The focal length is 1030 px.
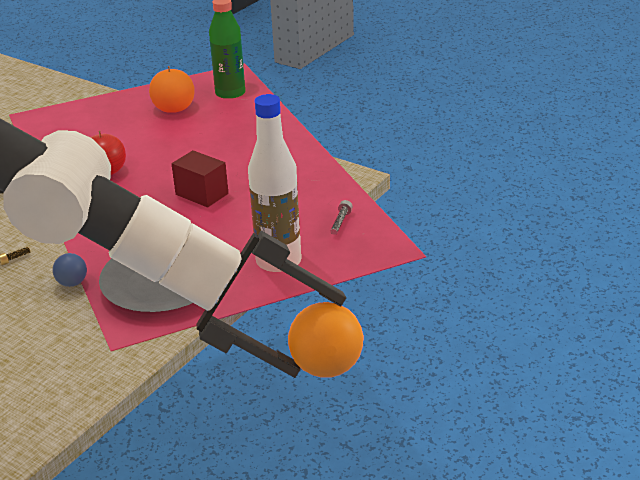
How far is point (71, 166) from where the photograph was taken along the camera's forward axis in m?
0.925

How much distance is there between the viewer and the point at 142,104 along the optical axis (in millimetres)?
1739

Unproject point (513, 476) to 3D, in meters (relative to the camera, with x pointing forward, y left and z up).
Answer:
(1.937, -0.363, -0.444)

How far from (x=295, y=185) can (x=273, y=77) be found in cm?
217.2

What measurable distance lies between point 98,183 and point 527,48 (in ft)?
9.155

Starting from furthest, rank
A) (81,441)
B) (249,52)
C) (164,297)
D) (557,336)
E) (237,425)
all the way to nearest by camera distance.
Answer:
(249,52) → (557,336) → (237,425) → (164,297) → (81,441)

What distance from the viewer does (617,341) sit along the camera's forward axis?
2.245 metres

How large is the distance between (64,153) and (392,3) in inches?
122.32

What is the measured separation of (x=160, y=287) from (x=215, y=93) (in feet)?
1.805

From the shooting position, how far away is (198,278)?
3.180ft

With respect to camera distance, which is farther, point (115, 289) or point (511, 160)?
point (511, 160)

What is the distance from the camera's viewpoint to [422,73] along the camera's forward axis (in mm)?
3382

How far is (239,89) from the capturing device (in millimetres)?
1744

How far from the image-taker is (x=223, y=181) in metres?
1.474

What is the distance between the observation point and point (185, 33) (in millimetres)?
3726

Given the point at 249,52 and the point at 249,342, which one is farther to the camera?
the point at 249,52

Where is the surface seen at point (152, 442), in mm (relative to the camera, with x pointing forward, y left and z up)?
(2044, 331, -401)
